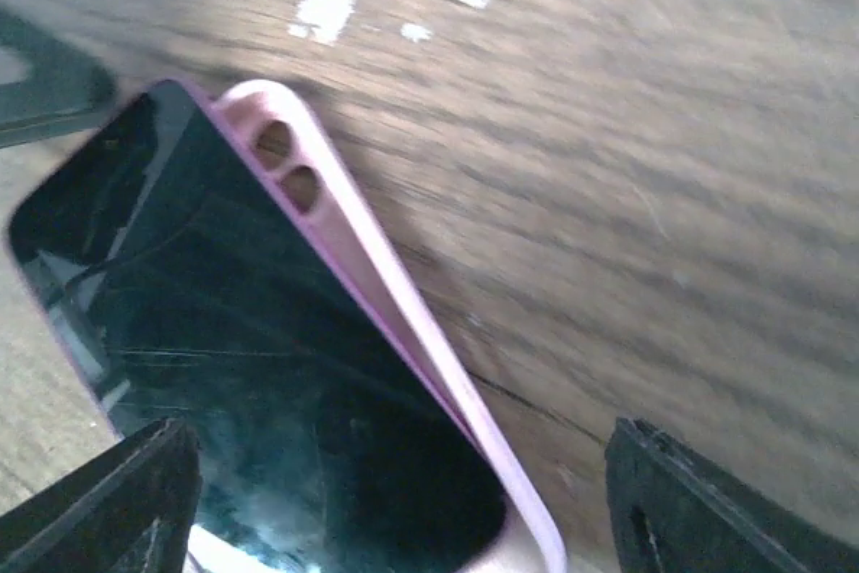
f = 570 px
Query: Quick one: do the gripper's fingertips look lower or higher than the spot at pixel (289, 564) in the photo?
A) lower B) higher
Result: B) higher
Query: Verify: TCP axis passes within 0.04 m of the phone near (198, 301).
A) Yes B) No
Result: B) No
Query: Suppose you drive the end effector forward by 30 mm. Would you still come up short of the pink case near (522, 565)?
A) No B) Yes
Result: A) No
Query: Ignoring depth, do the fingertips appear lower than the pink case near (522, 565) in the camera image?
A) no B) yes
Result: A) no
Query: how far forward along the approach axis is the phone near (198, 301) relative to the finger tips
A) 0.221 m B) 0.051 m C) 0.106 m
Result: B) 0.051 m
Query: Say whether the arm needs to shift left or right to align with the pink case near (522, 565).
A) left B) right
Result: B) right
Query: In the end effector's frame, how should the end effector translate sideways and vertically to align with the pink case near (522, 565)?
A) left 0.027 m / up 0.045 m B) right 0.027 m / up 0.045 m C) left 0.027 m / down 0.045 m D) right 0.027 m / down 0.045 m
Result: D) right 0.027 m / down 0.045 m
